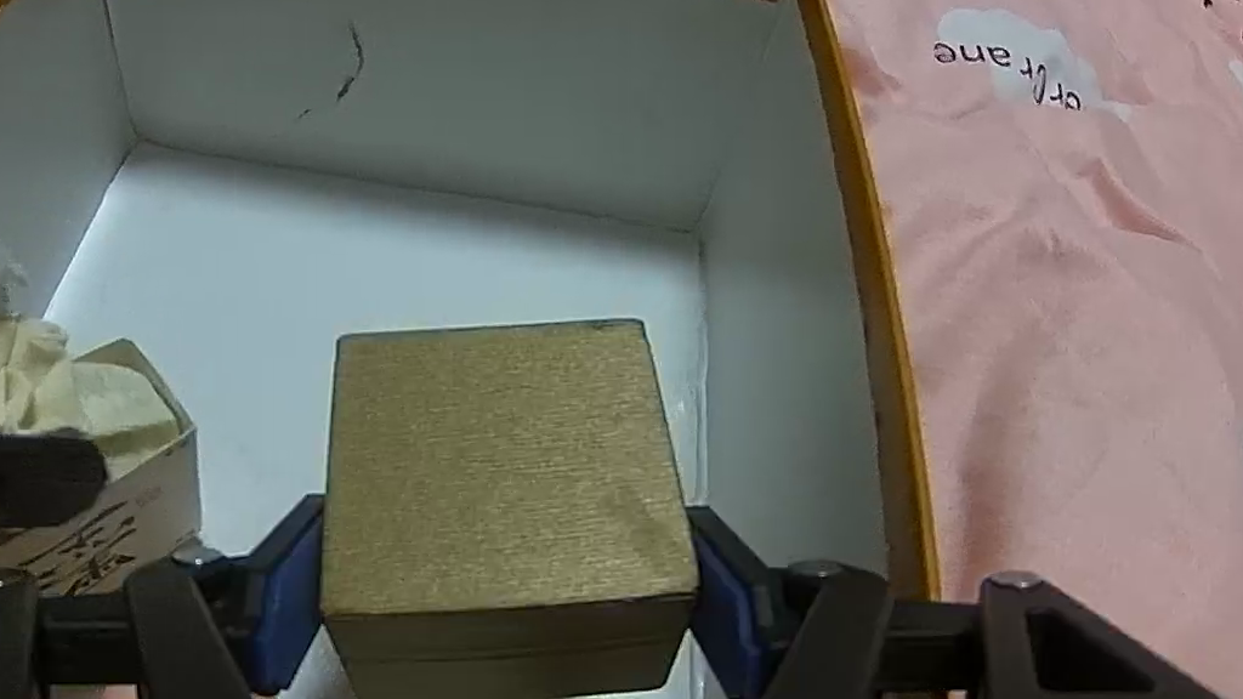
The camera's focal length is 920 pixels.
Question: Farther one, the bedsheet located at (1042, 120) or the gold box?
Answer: The bedsheet.

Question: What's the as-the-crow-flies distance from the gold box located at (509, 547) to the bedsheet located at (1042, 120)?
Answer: Approximately 0.45 m.

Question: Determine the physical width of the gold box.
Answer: Approximately 0.05 m.

